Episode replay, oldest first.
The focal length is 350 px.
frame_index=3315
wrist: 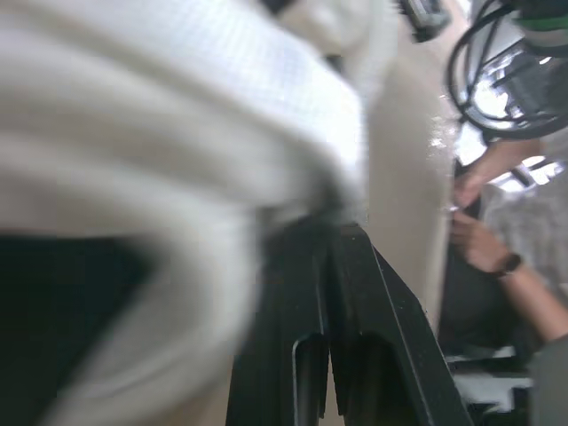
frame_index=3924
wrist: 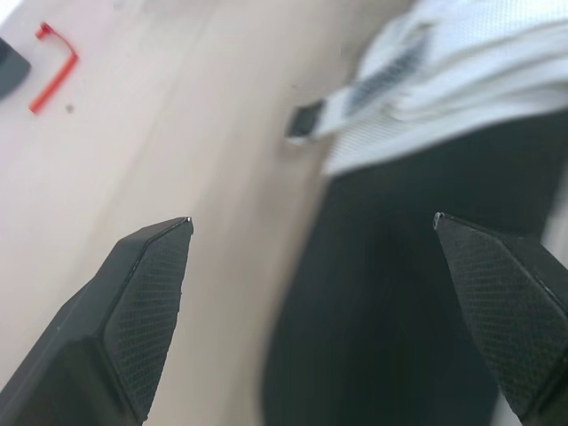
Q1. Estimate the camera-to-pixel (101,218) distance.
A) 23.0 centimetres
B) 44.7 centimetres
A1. A

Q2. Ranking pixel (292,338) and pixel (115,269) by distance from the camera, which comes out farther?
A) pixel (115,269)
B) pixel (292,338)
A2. B

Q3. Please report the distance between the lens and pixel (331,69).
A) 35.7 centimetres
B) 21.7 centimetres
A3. B

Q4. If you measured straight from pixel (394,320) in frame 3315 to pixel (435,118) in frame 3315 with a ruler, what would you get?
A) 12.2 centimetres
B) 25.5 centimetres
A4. B

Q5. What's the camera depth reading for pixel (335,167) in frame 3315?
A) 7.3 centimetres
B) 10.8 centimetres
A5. A

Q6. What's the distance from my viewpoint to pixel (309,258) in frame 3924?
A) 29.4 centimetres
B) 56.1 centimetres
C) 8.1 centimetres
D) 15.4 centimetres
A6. D

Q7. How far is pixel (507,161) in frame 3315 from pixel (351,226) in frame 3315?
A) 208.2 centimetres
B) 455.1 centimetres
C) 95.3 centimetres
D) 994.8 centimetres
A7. C

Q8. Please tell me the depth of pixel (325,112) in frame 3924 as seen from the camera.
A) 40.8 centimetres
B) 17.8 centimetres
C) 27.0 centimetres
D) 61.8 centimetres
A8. B

